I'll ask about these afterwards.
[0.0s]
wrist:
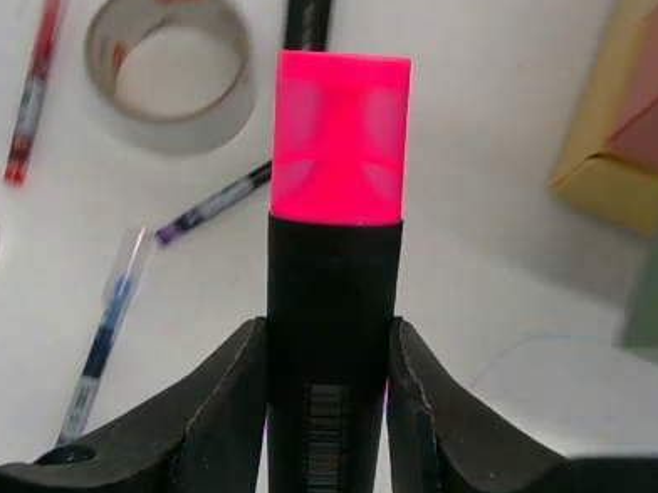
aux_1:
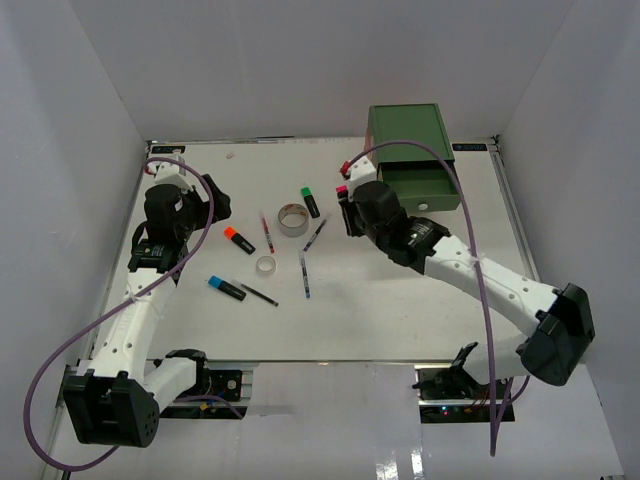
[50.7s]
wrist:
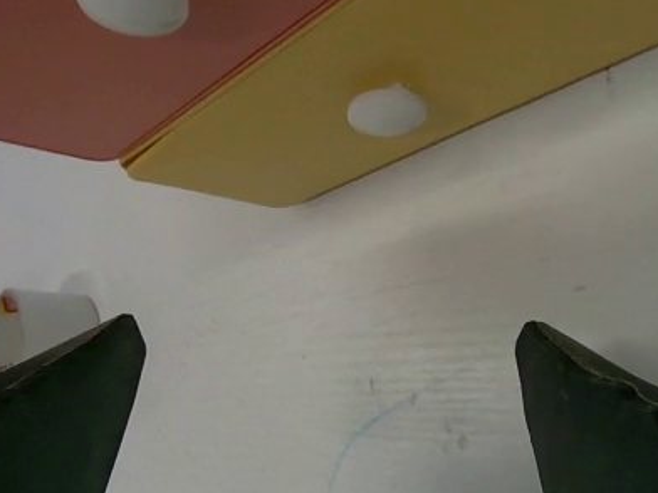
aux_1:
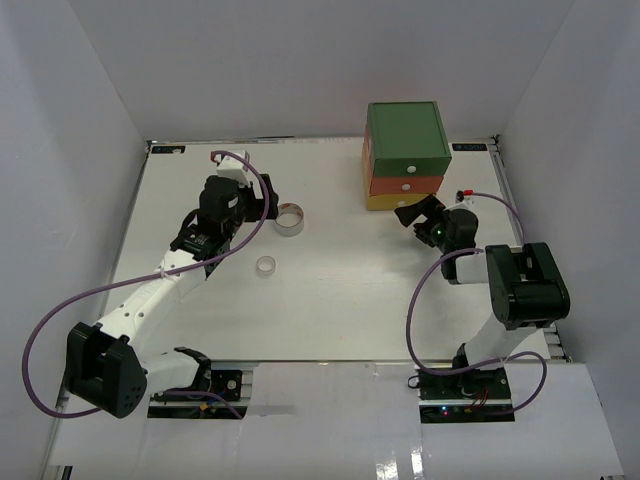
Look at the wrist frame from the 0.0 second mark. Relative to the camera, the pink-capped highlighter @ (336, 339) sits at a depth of 13.5 cm.
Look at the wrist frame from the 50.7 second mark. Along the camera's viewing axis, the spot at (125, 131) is 19.6 cm out.
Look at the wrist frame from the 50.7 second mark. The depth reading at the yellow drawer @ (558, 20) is 14.6 cm.
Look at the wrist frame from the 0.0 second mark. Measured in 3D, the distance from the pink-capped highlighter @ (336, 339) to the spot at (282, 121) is 4.5 cm.
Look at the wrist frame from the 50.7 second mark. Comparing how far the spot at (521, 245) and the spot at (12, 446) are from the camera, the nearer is the spot at (12, 446).
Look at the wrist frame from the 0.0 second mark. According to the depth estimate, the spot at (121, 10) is 35.8 cm from the camera.
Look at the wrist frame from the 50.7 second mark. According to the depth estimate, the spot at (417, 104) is 17.4 cm from the camera.
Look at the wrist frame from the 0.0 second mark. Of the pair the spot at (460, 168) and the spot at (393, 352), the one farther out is the spot at (460, 168).
